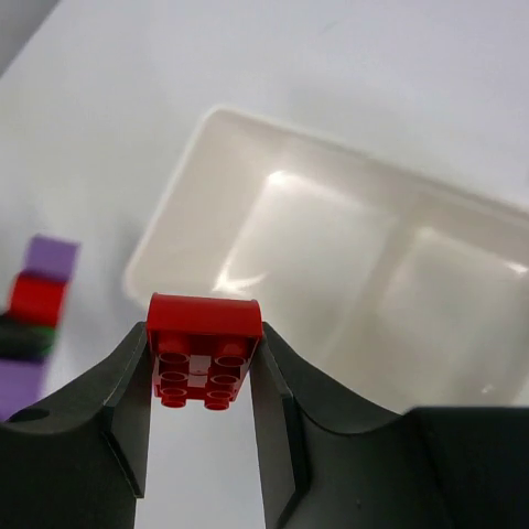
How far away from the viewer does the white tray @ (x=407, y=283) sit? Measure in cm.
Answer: 28.9 centimetres
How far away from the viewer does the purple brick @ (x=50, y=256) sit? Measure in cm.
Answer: 28.6 centimetres
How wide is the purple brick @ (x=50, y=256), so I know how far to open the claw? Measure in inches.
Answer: 1.2 inches
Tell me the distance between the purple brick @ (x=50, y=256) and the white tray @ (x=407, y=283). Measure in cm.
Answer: 23.8 centimetres
